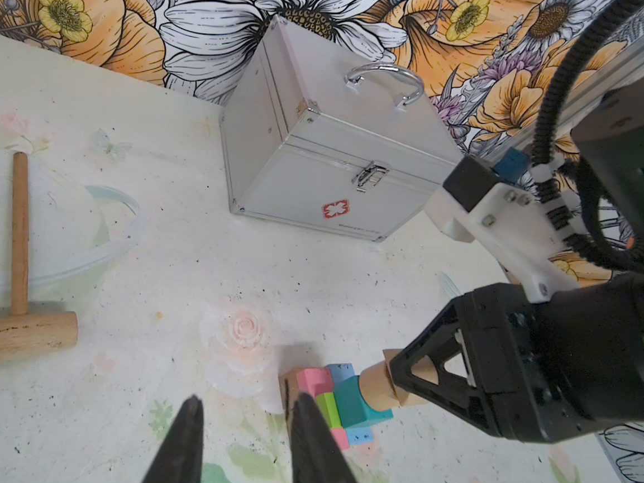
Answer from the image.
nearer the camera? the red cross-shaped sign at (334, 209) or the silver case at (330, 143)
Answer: The silver case.
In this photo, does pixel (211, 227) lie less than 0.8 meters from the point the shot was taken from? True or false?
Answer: True.
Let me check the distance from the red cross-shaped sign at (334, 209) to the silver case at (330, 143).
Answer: About 11.6 centimeters.
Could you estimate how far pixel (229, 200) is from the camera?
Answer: About 44.5 centimeters.
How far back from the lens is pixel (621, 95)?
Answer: About 17.0 centimeters.
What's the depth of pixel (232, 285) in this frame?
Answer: About 39.2 centimeters.
